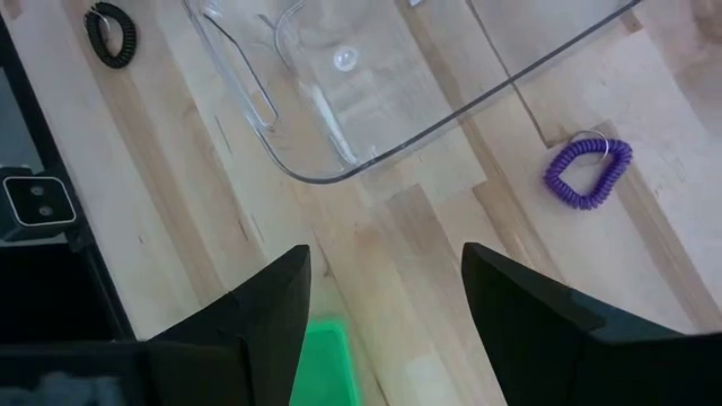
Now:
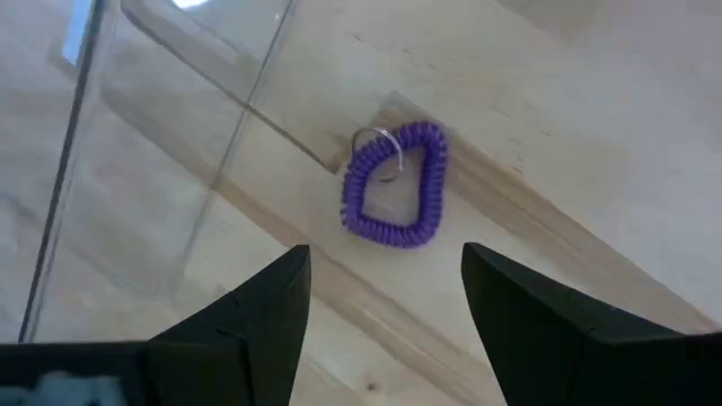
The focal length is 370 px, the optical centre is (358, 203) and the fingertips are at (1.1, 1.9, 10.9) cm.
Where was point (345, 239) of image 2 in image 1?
[533, 189]
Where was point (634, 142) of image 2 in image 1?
out of view
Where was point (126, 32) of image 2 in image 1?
out of view
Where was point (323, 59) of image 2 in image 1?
[578, 82]
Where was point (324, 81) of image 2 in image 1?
[572, 94]
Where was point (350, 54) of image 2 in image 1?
[595, 91]
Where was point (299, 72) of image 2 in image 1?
[559, 81]
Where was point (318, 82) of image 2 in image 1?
[568, 93]
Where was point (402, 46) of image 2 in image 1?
[627, 100]
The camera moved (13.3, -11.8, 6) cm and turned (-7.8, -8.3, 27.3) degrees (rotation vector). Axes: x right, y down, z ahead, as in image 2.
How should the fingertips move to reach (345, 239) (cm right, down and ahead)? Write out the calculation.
In image 1: (533, 189)
Lens distortion: small
With the camera's turn undone = (533, 189) rotated by (7.8, 8.3, -27.3) degrees = (566, 35)
Disparity in x = 566 - 345 = 221 px
Pixels from centre = 566 - 358 = 208 px
Depth = (focal length * move right - pixels from centre * move ahead) / disparity = (370 * 13.3 - 208 * 6) / 221 = (4921 - 1248) / 221 = 3673 / 221 = 16.6 cm
Right of the camera = (x - centre x) * depth / focal length = (345 - 358) * 16.6 / 370 = -0.6 cm
Down from the camera = (y - centre y) * depth / focal length = (239 - 203) * 16.6 / 370 = 1.6 cm
From the fingertips = (right, down, depth) - fingertips = (-0.6, 1.6, 16.6) - (1.1, 1.9, 10.9) = (-1.7, -0.3, 5.7) cm
If I closed now, would that point be between the fingertips? no
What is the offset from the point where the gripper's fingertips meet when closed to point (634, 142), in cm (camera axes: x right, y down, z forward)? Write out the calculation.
In image 1: out of view, so can't triangulate
Estimated depth: about 12.4 cm
Right of the camera: about 9.4 cm
Down from the camera: about -2.1 cm
From the fingertips = (right, down, depth) - fingertips = (9.4, -2.1, 12.4) - (1.1, 1.9, 10.9) = (8.3, -4.0, 1.5) cm
If I closed now, would that point be between the fingertips? no
